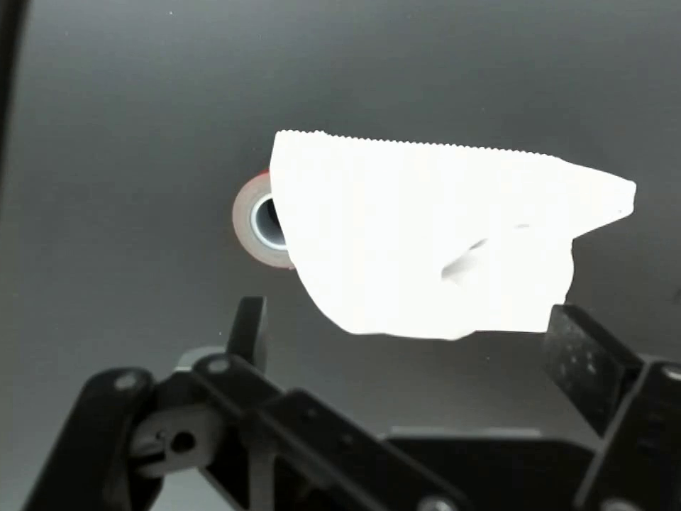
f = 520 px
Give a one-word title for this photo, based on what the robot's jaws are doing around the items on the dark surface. Reaching
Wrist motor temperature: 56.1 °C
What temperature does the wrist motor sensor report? 56.1 °C
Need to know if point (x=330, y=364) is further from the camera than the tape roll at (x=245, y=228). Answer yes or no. yes
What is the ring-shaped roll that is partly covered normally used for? It is normally used for sticking or sealing things together.
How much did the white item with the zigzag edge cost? The photo can't tell.
